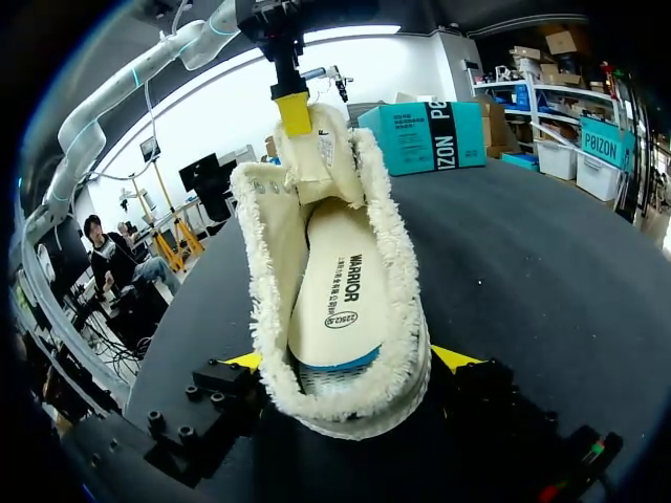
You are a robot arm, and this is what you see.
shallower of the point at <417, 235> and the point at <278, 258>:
point at <278, 258>
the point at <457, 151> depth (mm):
368
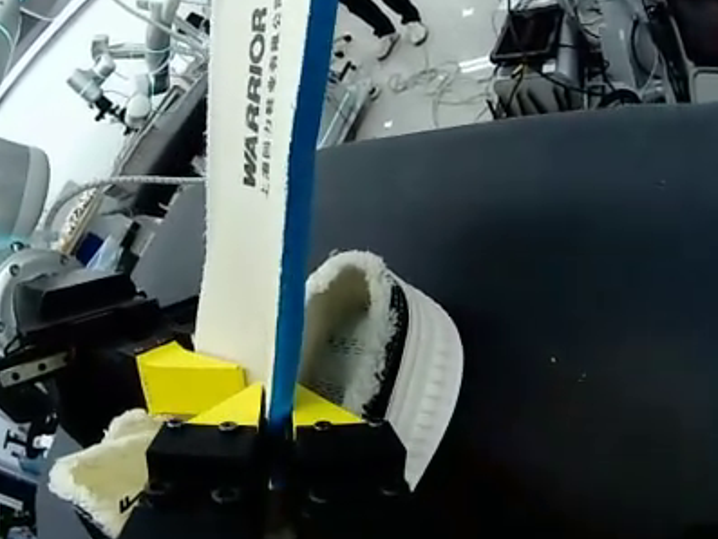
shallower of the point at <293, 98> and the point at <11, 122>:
point at <293, 98>
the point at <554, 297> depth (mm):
141
